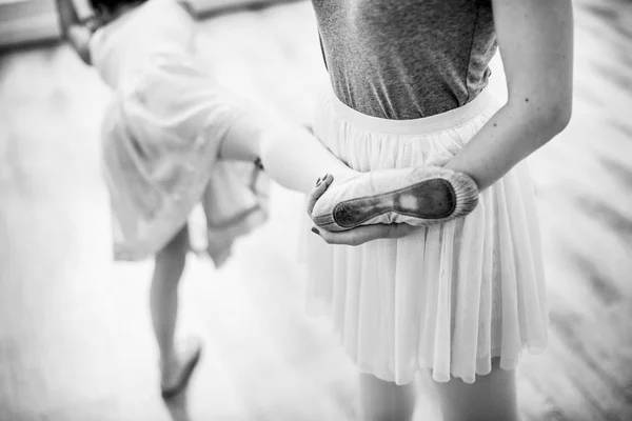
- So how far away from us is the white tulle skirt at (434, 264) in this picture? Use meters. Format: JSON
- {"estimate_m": 1.47}
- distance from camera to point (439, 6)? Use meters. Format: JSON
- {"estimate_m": 1.30}
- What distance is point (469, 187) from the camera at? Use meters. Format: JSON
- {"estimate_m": 1.32}
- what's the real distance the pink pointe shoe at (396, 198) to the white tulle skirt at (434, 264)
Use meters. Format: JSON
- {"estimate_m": 0.15}
